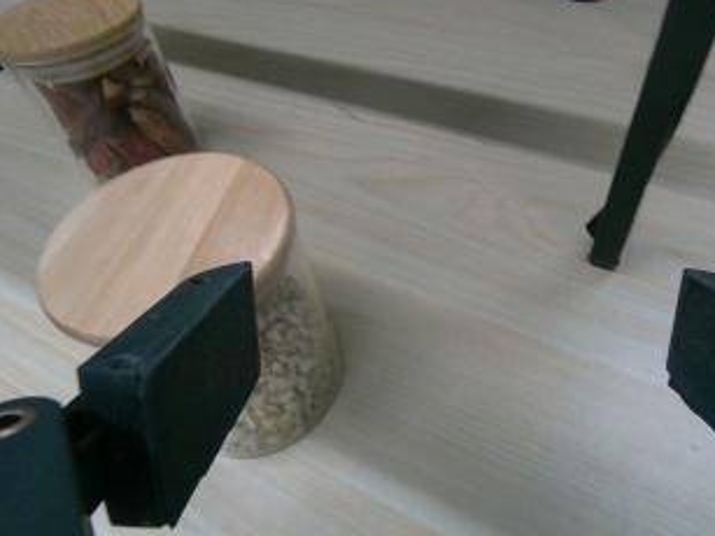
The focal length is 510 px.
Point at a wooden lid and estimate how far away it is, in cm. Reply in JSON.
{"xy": [192, 215], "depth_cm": 13.8}
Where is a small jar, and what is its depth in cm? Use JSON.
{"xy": [73, 40], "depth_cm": 21.0}
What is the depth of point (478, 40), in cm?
36.4
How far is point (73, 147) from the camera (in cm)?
25.4
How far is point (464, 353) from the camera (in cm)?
20.2
